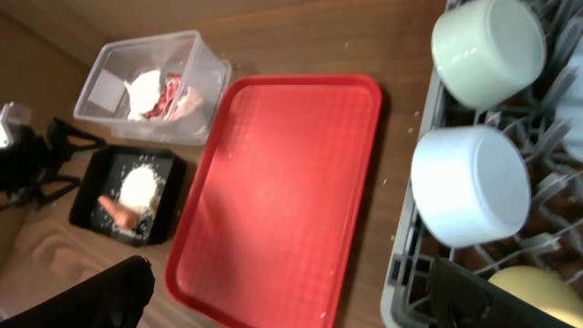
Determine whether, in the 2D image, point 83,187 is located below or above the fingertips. In the 2D image, point 83,187 is above the fingertips.
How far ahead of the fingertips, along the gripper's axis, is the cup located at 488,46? I'd say 226 mm.
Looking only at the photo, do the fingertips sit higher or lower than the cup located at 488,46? In the photo, the fingertips appear lower than the cup located at 488,46.
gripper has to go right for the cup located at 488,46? Yes.
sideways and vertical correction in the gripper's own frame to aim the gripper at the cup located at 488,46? Shift 187 mm to the right and 57 mm up.
